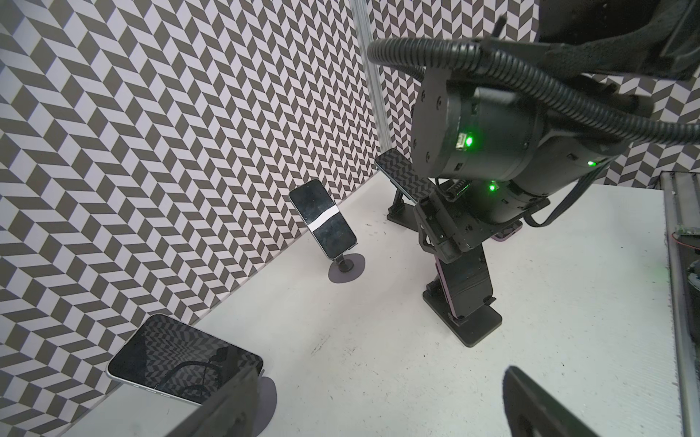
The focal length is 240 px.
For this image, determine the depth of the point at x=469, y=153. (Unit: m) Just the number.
0.134
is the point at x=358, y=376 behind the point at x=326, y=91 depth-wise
No.
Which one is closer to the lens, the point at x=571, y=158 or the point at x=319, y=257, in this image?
point at x=571, y=158
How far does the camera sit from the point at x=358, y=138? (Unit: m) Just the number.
0.819
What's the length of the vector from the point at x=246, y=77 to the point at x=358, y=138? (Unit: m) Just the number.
0.365
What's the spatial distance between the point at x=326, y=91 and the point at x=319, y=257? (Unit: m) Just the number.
0.445
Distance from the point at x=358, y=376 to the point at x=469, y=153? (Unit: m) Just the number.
0.329
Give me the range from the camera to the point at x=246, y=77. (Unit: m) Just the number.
0.527
